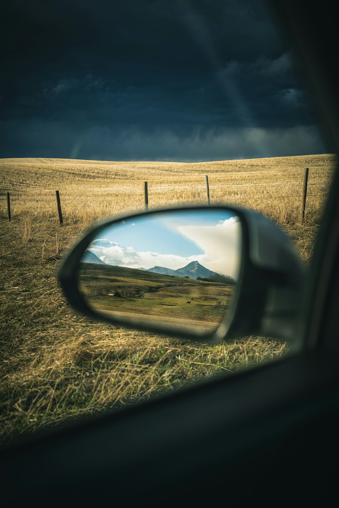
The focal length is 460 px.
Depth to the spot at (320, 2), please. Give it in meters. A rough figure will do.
0.34 meters
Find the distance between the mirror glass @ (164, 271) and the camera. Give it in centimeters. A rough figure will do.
50 centimeters
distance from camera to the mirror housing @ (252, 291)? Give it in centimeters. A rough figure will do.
40 centimeters
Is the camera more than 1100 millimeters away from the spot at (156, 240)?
nope
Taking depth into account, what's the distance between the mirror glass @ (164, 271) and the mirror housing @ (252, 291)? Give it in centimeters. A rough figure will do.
12 centimeters
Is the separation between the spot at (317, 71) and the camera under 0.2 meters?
nope
